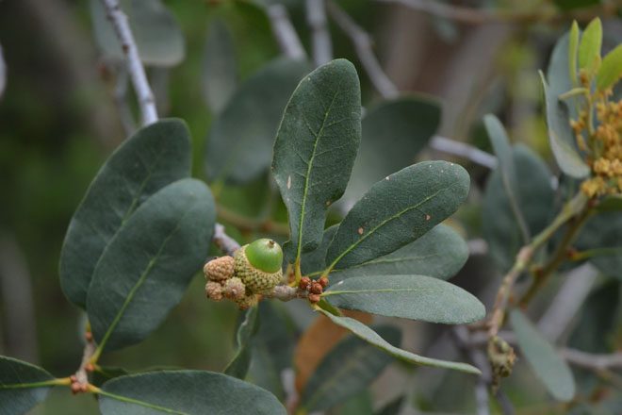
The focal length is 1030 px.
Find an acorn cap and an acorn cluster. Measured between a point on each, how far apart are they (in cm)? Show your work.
Acorn cap: at (264, 255), depth ≈ 25.6 cm
Acorn cluster: at (245, 273), depth ≈ 25.8 cm
Gap across the image ≈ 0.7 cm
Depth gap = 25.8 - 25.6 = 0.2 cm
Total distance = √(gap across the image² + depth gap²) = √(0.7² + 0.2²) = 0.7 cm
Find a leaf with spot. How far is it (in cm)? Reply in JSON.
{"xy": [318, 150], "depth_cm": 26.8}
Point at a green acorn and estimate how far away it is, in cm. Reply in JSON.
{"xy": [259, 265], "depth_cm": 25.7}
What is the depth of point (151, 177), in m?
0.309
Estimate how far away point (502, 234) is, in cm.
36.2
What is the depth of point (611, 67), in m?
0.296
